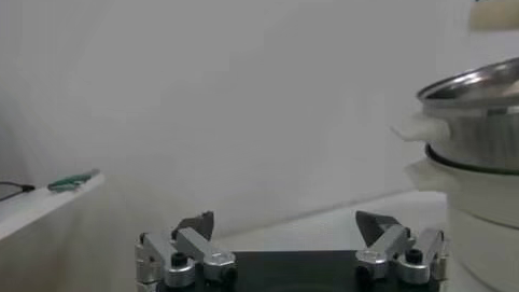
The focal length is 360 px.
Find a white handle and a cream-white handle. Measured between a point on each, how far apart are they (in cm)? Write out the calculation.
White handle: pixel (420, 127), depth ≈ 38.0 cm
Cream-white handle: pixel (430, 179), depth ≈ 39.9 cm
Offset across the image ≈ 6.1 cm
Depth offset = 39.9 − 38.0 = 1.9 cm
Distance = √(offset across the image² + depth offset²) = √(6.1² + 1.9²) = 6.4 cm
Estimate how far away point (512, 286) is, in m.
0.35
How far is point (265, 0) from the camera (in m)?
0.67
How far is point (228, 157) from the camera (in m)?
0.73
